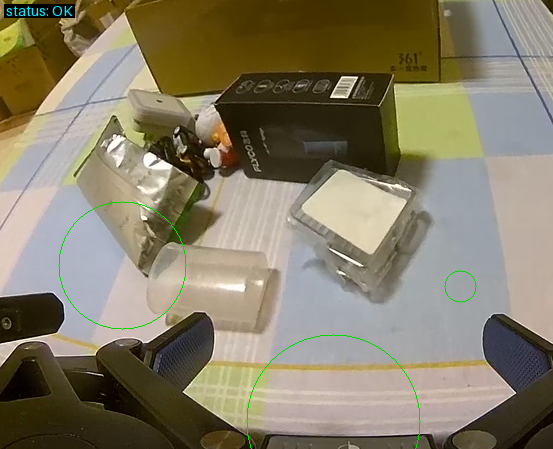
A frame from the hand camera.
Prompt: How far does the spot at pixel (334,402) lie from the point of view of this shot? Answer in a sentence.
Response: The spot at pixel (334,402) sits about 226 millimeters away.

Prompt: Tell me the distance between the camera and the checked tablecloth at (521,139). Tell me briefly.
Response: 314 millimeters, roughly.

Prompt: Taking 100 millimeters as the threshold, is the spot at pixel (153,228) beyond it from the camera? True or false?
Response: true

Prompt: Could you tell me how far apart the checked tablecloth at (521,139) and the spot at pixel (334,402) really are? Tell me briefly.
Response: Around 260 millimeters.

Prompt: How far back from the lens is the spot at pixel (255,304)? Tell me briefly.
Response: Estimated at 264 millimeters.

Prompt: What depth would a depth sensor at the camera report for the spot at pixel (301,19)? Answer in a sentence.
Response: That's 377 millimeters.

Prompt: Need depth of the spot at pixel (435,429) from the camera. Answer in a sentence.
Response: It's about 199 millimeters away.

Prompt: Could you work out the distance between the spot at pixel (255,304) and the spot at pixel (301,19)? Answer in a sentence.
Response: It's about 272 millimeters.

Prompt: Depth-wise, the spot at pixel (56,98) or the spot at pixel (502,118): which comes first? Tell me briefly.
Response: The spot at pixel (502,118), I think.

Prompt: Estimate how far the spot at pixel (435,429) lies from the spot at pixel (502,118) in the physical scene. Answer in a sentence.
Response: It's about 275 millimeters.

